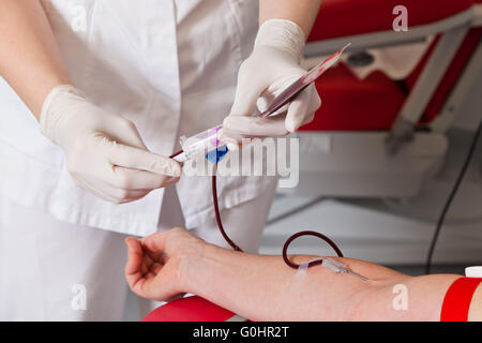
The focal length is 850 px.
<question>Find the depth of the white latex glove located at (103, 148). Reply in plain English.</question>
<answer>Roughly 97.6 centimeters from the viewpoint.</answer>
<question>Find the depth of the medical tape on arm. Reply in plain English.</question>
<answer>Roughly 96.4 centimeters from the viewpoint.</answer>
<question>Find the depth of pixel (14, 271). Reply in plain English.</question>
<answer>Roughly 110.3 centimeters from the viewpoint.</answer>
